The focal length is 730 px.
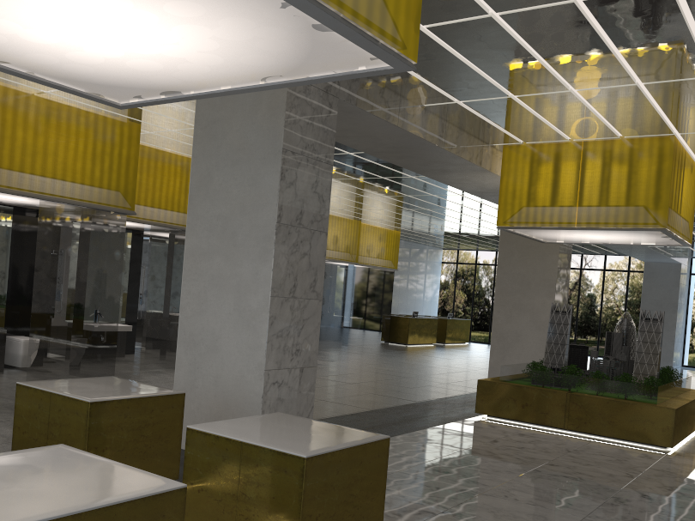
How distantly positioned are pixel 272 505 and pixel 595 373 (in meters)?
12.0

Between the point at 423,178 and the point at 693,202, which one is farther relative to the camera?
the point at 423,178

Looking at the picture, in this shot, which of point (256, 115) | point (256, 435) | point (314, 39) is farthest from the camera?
point (256, 115)

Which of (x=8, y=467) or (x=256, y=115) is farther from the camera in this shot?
(x=256, y=115)

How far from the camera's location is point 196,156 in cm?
1072

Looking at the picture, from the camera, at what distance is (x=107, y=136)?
15.1 meters

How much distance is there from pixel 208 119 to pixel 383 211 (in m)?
20.4

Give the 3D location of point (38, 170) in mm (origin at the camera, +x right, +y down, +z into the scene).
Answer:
(-5976, -1800, 13528)

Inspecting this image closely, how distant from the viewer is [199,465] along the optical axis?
6.43 metres

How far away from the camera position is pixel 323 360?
26602mm

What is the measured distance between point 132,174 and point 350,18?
12.1 metres

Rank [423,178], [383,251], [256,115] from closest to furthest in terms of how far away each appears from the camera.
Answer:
[256,115] < [423,178] < [383,251]

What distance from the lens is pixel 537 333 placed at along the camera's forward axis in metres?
22.1

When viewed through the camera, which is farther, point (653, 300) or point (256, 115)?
point (653, 300)

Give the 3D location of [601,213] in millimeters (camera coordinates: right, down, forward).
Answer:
(4817, -898, 15837)

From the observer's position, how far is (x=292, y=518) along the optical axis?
5.94m

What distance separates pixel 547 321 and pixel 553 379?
5.56 meters

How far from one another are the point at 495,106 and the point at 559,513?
6933 mm

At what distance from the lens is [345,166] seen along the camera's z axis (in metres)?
20.5

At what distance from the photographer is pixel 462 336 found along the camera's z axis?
46.3 metres

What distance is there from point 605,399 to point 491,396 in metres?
2.18

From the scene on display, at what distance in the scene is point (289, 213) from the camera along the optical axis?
33.5ft

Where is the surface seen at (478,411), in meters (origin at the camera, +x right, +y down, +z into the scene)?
(2.76, 3.32, 16.97)
